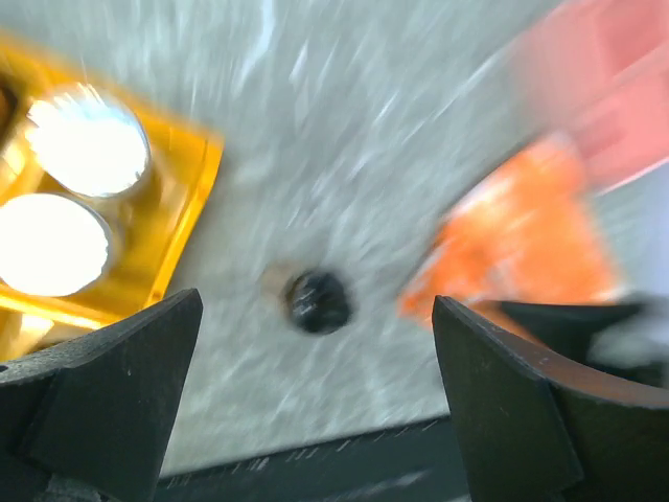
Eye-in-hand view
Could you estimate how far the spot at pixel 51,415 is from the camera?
About 7.1 cm
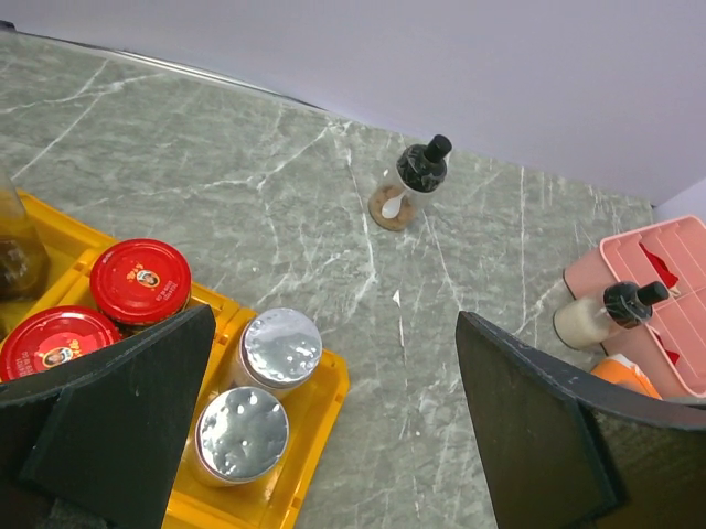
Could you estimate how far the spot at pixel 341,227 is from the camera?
About 56.2 cm
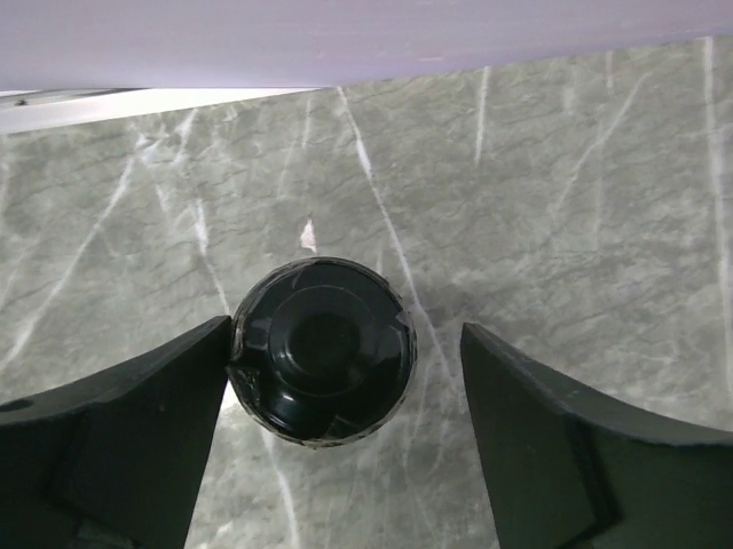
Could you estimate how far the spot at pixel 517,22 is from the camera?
About 25.4 cm
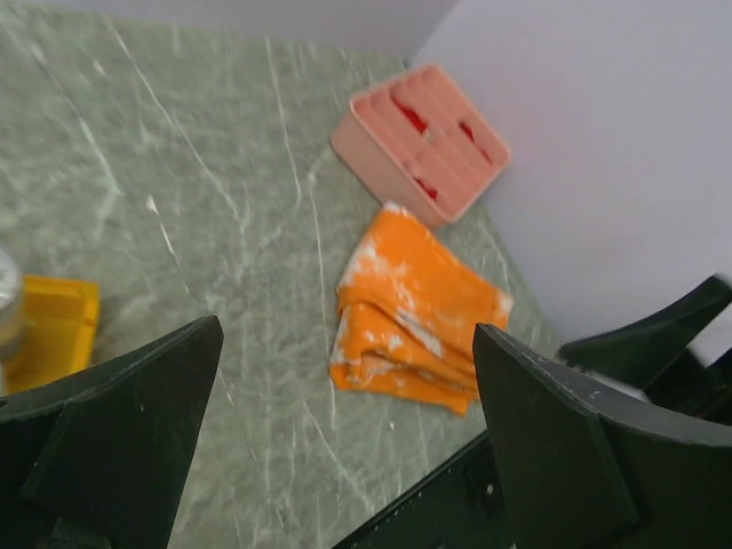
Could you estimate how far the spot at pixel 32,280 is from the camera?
About 37.5 cm
